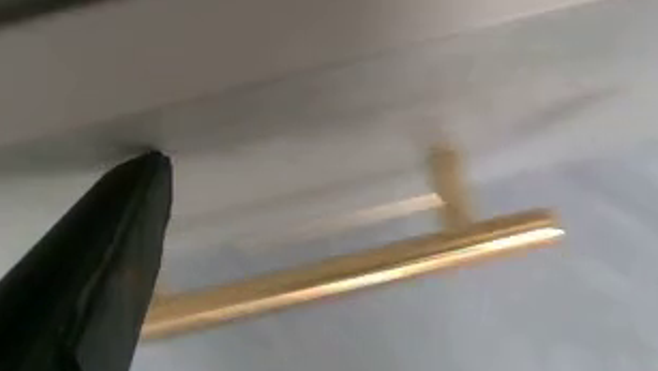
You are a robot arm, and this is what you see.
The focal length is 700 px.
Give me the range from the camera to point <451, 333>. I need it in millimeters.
667

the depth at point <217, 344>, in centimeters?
69.9

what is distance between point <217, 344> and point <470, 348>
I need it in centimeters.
24.8

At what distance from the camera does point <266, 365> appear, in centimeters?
69.1

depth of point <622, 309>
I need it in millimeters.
645

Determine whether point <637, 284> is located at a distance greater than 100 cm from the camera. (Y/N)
N.

